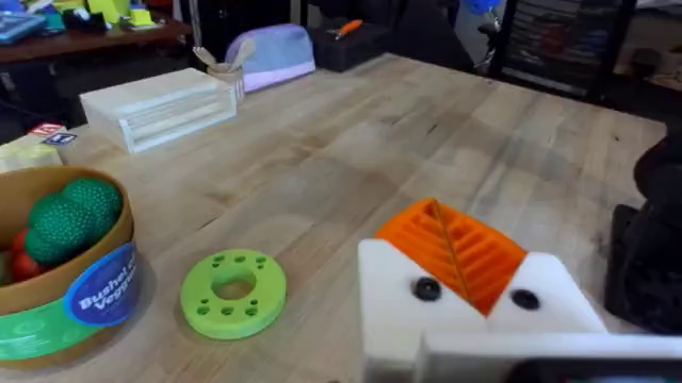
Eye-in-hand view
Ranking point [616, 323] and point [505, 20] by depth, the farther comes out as point [505, 20].
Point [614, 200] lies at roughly 20.6 inches from the camera.
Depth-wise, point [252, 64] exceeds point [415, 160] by 5.2 inches.
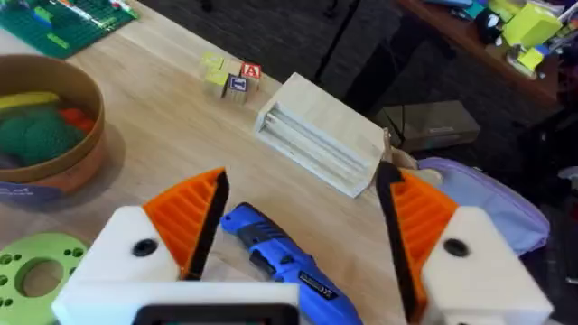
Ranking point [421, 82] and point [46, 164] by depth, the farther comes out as point [421, 82].
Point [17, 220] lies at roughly 13.7 inches from the camera.
